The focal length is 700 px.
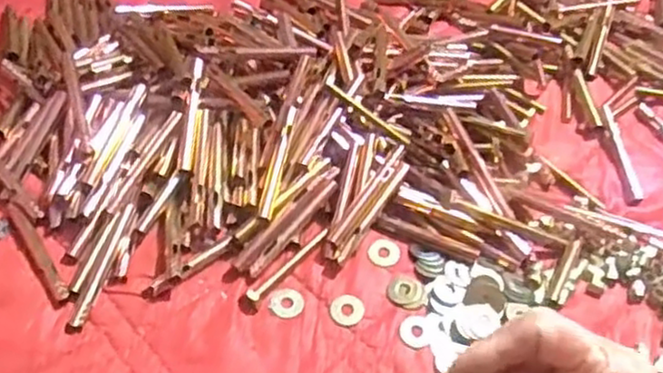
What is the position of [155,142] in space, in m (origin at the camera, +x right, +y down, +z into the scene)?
(-0.125, -0.031, 0.495)

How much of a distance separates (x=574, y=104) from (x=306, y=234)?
0.265 meters

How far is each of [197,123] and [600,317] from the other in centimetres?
31.2

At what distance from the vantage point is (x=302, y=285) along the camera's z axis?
46.7cm

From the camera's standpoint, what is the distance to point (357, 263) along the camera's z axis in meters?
0.478

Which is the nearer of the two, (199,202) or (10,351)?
(10,351)

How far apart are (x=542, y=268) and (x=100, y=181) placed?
31.0cm

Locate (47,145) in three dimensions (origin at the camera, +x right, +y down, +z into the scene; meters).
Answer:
(-0.204, -0.029, 0.502)

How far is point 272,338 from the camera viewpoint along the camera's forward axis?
439 millimetres

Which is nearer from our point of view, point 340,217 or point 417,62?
point 340,217

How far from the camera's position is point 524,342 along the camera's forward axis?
0.309 meters

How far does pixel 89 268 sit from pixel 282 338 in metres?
0.134

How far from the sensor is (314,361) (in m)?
0.433

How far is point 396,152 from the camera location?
1.636 feet

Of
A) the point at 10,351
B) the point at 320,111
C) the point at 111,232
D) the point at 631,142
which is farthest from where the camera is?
the point at 631,142

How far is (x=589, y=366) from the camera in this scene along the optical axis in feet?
0.965

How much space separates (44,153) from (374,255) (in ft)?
0.806

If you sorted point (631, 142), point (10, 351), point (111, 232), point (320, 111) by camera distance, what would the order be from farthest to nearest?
point (631, 142)
point (320, 111)
point (111, 232)
point (10, 351)

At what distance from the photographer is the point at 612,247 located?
492mm

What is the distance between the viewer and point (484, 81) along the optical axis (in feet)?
1.839

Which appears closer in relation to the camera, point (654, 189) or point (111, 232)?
point (111, 232)

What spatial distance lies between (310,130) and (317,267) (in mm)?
103

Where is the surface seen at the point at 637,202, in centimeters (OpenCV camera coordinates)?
(23.6, 1.3, 53.6)
